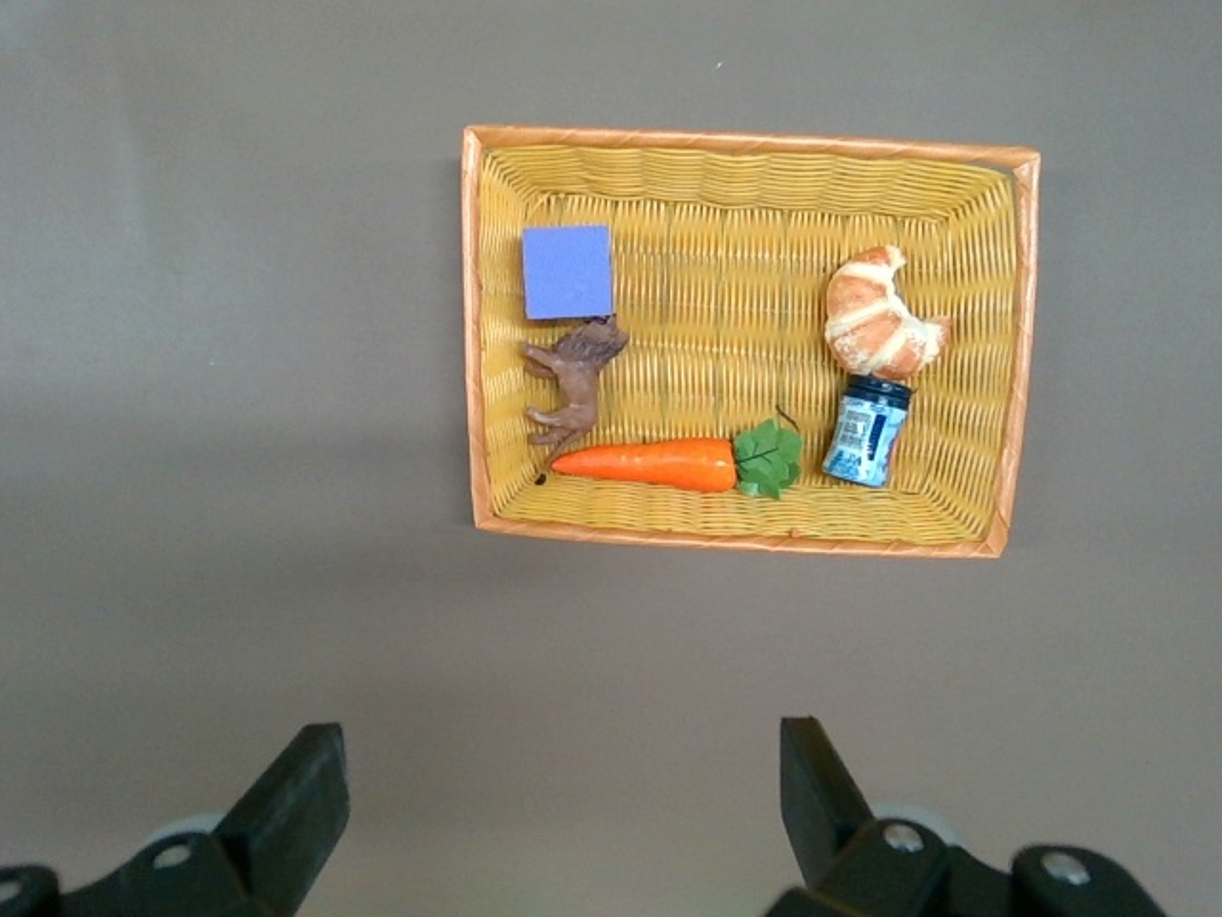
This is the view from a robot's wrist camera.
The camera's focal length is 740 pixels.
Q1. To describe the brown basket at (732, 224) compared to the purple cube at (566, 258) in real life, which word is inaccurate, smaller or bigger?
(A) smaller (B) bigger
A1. A

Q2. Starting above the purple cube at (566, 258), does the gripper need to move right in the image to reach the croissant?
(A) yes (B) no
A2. A

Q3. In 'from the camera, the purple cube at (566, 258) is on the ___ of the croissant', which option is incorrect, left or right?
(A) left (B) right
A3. B

